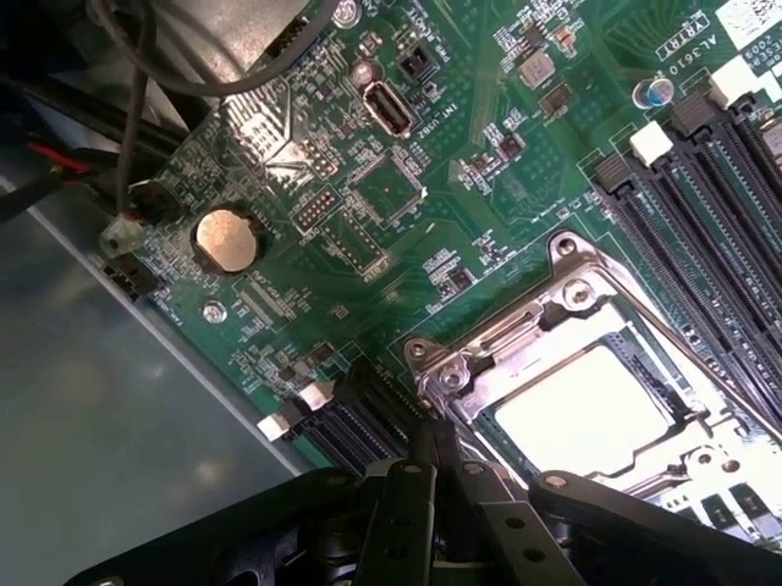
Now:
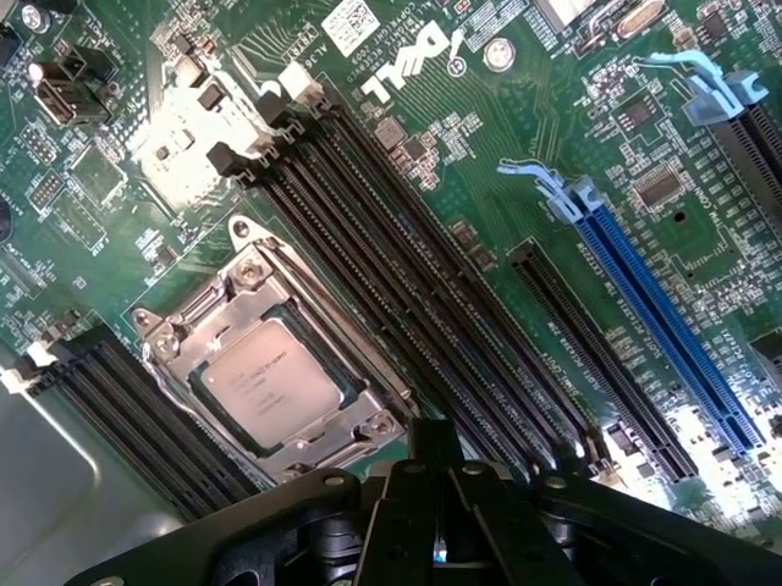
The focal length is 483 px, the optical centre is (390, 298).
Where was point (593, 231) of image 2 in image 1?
out of view
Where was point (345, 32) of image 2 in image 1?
[744, 20]
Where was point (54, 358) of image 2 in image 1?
[327, 401]
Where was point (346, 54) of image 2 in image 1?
[740, 46]
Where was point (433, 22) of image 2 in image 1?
out of view
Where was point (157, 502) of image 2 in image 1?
hidden
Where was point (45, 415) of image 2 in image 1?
[281, 461]
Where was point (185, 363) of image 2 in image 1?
[476, 399]
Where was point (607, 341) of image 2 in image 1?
out of view
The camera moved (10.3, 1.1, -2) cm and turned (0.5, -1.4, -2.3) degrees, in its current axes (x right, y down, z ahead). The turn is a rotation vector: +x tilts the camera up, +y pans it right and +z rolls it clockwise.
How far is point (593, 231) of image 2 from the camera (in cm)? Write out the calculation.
In image 1: out of view, so can't triangulate
Depth ~ 12.7 cm
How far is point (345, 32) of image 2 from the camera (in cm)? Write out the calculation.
In image 1: (744, 20)
Lens distortion: small
Corrected for the turn = (744, 20) rotated by (-0.5, 1.4, 2.3) degrees = (772, 35)
Disparity in x = 772 - 345 = 427 px
Pixels from centre = 772 - 390 = 382 px
Depth = (focal length * move right - pixels from centre * move ahead) / disparity = (483 * 10.3 - 382 * (-2)) / 427 = (4974.9 - (-764)) / 427 = 5738.9 / 427 = 13.4 cm
